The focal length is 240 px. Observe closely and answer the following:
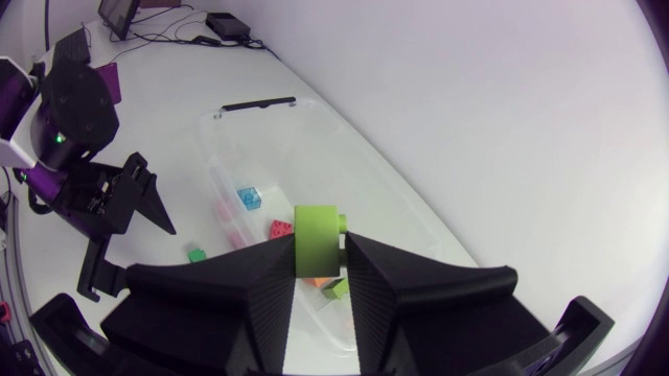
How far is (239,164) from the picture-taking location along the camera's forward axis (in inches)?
13.19

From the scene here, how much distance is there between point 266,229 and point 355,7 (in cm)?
60.5

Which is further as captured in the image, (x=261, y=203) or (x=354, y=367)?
(x=261, y=203)

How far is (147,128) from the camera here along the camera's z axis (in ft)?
1.270

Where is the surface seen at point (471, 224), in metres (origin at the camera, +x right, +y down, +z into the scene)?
(0.387, 0.127, 0.532)

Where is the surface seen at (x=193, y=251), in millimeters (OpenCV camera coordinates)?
(-176, 101, 273)

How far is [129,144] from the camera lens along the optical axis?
0.346m

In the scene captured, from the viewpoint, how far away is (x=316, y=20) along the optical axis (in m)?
0.636

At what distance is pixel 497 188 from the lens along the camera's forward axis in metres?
0.462

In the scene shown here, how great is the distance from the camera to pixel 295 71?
77.1cm

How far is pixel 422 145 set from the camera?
569 millimetres

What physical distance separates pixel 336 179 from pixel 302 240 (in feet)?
0.812

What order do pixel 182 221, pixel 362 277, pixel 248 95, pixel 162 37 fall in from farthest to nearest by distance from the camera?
pixel 162 37 → pixel 248 95 → pixel 182 221 → pixel 362 277

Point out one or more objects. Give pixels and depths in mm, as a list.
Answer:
- lime-green brick [317, 239]: 97 mm

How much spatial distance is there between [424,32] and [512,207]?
1.540ft

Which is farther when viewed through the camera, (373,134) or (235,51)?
(235,51)

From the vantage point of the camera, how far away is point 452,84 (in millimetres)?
462

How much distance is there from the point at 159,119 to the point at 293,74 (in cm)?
47.5
